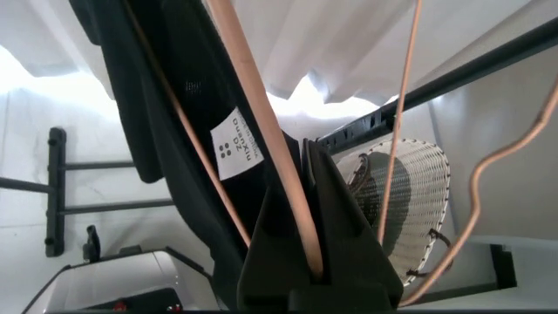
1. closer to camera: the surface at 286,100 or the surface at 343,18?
the surface at 343,18
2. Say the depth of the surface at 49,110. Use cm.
around 91.2 centimeters
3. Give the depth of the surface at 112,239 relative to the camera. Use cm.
around 92.6 centimeters
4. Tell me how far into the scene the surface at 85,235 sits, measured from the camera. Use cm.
around 90.0 centimeters
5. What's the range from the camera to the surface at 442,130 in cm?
around 141.1 centimeters
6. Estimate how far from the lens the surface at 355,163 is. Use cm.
around 71.8 centimeters
